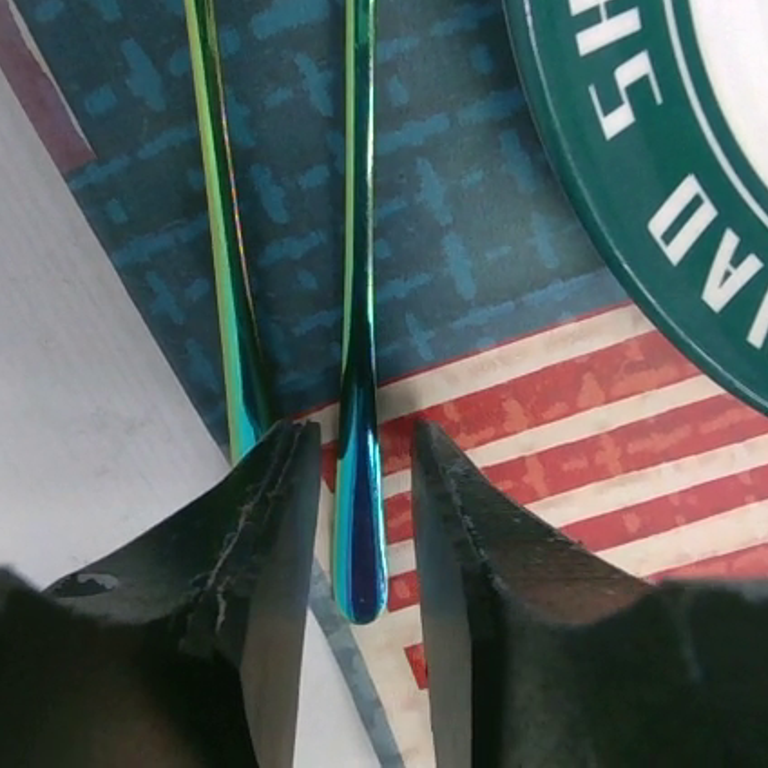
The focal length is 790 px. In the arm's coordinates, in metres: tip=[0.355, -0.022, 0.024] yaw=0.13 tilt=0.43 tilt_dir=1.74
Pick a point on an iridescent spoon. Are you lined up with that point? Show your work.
Iridescent spoon: at (249, 413)
Going straight down, the gripper lands at: (361, 438)
Offset right in the image ≈ -0.020 m
Offset up in the image ≈ 0.006 m
Image right, in the arm's axes = (cos(yaw), sin(yaw)) = (cos(0.13), sin(0.13)) = (0.992, 0.130)
Image up, in the arm's axes = (-sin(yaw), cos(yaw)) = (-0.130, 0.992)
Move = offset right × image right + offset up × image up = -0.020 × (0.992, 0.130) + 0.006 × (-0.130, 0.992) = (-0.021, 0.003) m
Goal = tip + move = (0.355, -0.022) + (-0.021, 0.003) = (0.334, -0.019) m
Length of the move = √((-0.021)² + 0.003²) = 0.021 m
Lined up (within 0.02 m)? 0.021 ≥ 0.02, so no
